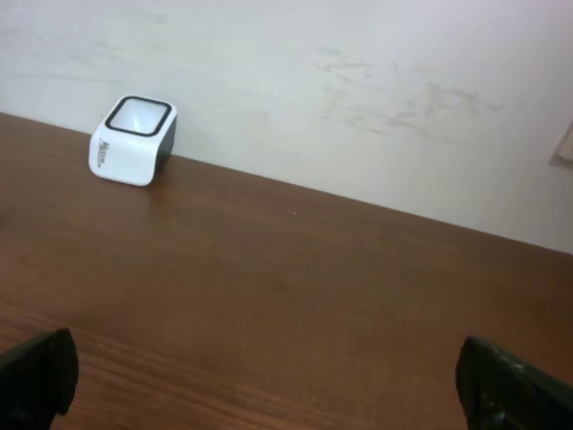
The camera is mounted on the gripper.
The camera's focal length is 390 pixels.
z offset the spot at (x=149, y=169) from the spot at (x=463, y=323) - 8.0 cm.
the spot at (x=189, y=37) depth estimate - 54.7 cm.
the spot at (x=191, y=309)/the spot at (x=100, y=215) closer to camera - The spot at (x=191, y=309).
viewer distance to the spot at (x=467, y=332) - 40.6 cm.
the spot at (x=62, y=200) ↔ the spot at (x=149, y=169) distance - 11.2 cm.
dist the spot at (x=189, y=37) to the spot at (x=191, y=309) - 40.3 cm.
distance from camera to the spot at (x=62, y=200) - 44.0 cm.
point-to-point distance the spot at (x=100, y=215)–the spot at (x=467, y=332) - 41.5 cm.
